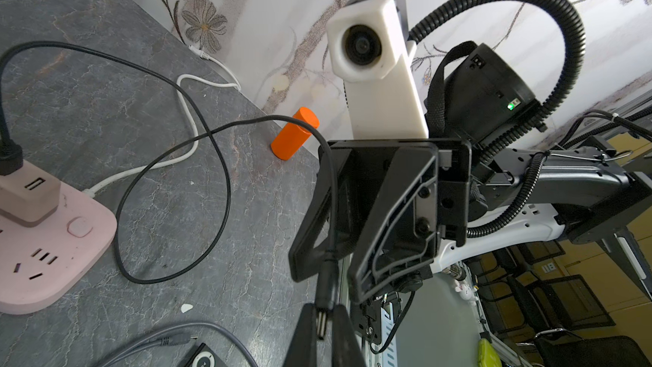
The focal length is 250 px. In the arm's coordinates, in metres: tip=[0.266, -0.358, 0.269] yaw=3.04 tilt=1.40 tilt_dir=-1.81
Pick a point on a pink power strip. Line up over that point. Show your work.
Pink power strip: pixel (33, 264)
Spot straight below the gripper: below the picture
Gap right in the picture ≈ -0.132 m
Gap up in the picture ≈ 0.075 m
Picture right, in the arm's axes = (cos(yaw), sin(yaw)) = (cos(3.04), sin(3.04)) = (-0.995, 0.101)
Picture up, in the arm's axes = (-sin(yaw), cos(yaw)) = (-0.101, -0.995)
Move = gap right × picture right + gap up × picture up = -0.132 × (-0.995, 0.101) + 0.075 × (-0.101, -0.995) = (0.124, -0.088) m
Target = tip + move = (0.266, -0.358) + (0.124, -0.088) = (0.390, -0.446) m
Length of the move = √(0.124² + (-0.088)²) = 0.152 m
Lined up before the move (within 0.02 m)? 0.152 ≥ 0.02, so no
